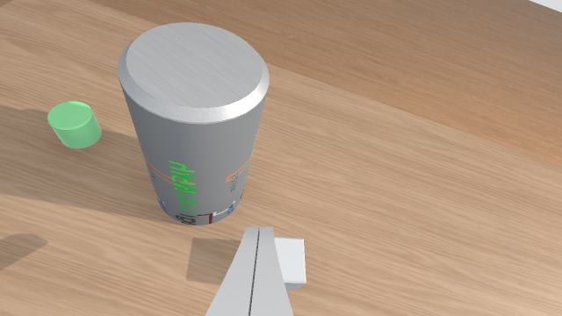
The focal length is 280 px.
Are the gripper fingertips closer than 9 cm to the cylinder located at (75, 125)? (yes/no)
Answer: no
left or right for the can located at (195, 115)
Answer: Left, no doubt.
The block, left of the hand or right of it?
Answer: right
Find: distance between gripper tips and the surface at (61, 291).
Answer: roughly 13.3 cm
Next target the surface at (26, 284): what gripper-frame move gets the fingertips there?
Answer: 14.0 cm left, 4.8 cm down and 1.1 cm forward.
which direction should the robot hand go, and how much, to face the surface at (560, 304) straight on
Answer: Shift 24.7 cm right and 12.2 cm down.
